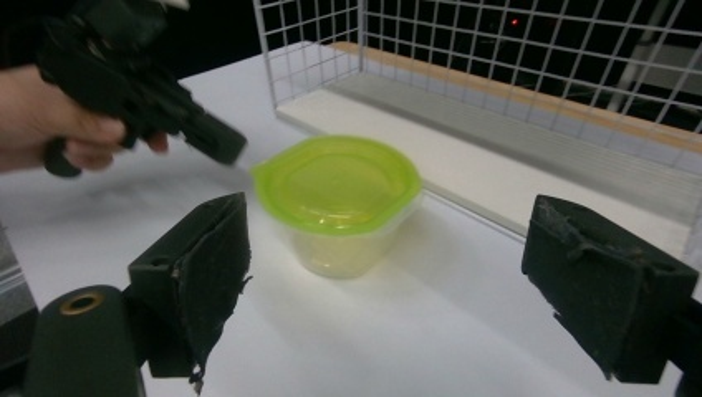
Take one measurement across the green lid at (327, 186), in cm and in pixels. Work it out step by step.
Physical span ≈ 10.5 cm
Edges: (255, 186), (421, 186)
Span in pixels = 421 - 255 = 166 px
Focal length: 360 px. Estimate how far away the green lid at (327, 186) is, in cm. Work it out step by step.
Depth = focal length · physical span / span in pixels = 360 · 10.5 / 166 = 22.8 cm
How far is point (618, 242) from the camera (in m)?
0.070
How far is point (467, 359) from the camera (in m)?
0.203
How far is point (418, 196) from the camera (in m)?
0.225
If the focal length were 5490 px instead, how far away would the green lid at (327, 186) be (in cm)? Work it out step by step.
Depth = focal length · physical span / span in pixels = 5490 · 10.5 / 166 = 347.3 cm
